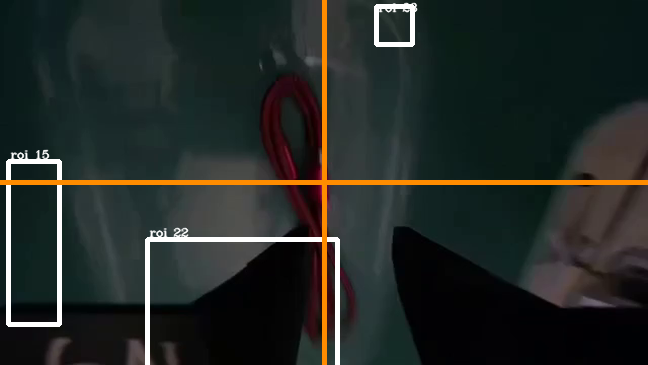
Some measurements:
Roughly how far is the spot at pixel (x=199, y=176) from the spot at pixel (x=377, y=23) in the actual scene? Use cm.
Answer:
10.1cm
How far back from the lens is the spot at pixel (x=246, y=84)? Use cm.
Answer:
13.3cm
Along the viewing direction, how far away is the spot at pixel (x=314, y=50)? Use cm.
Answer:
13.2cm
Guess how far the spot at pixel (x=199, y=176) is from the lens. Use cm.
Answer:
14.4cm
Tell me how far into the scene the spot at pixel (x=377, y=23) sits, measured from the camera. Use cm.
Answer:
13.8cm
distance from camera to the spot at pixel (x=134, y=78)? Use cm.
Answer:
12.2cm
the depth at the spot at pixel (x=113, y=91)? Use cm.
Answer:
12.3cm
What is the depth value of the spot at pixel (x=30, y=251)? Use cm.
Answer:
13.7cm
